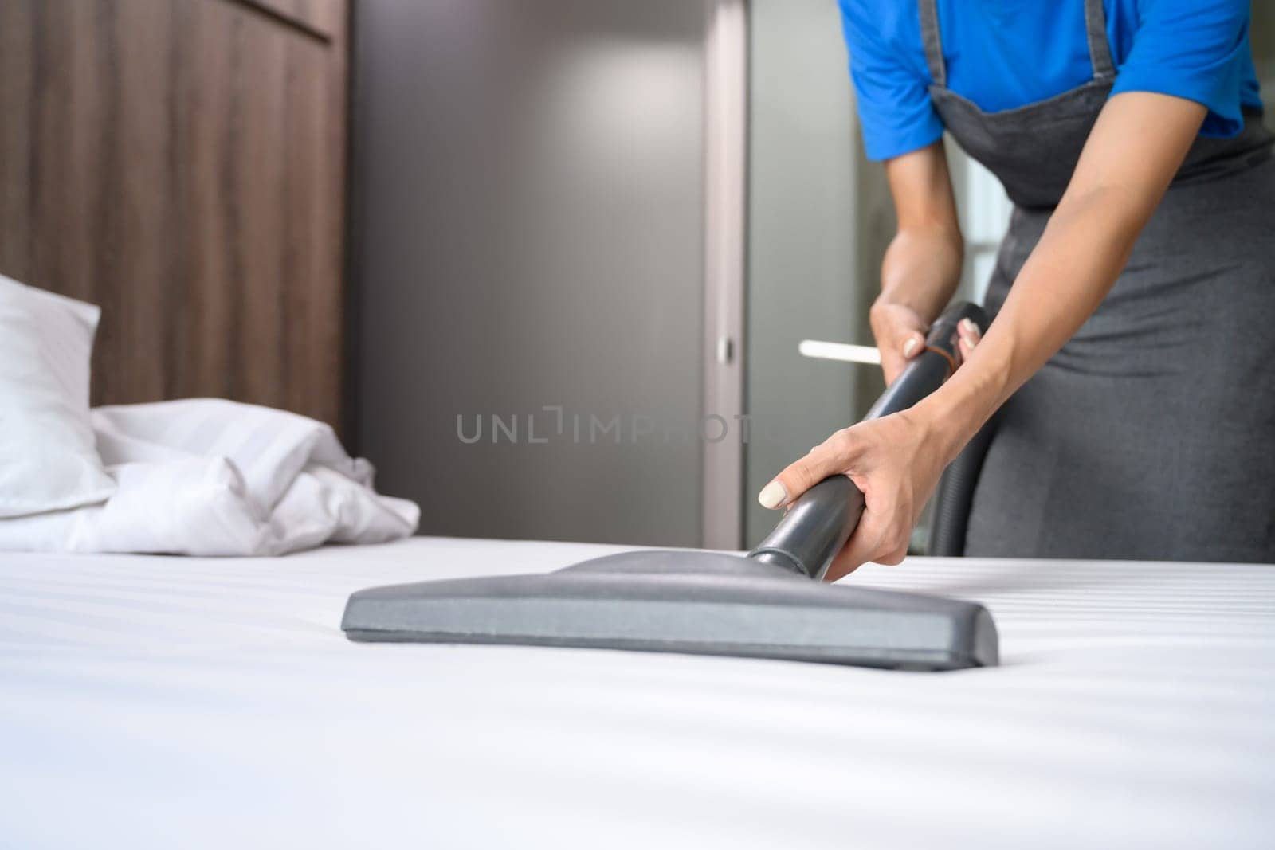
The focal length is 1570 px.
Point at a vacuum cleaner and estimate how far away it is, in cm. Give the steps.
Position in the image: (714, 588)
Edges: (352, 639), (985, 608)
Size in pixels = √((985 − 352)² + (639 − 608)²) = 634 px
Real size ≈ 33.0 cm
Depth = focal length × real size / size in pixels = 1570 × 33.0 / 634 = 81.7 cm
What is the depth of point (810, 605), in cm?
78.7
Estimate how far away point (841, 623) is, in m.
0.778
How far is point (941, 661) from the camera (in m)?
0.777
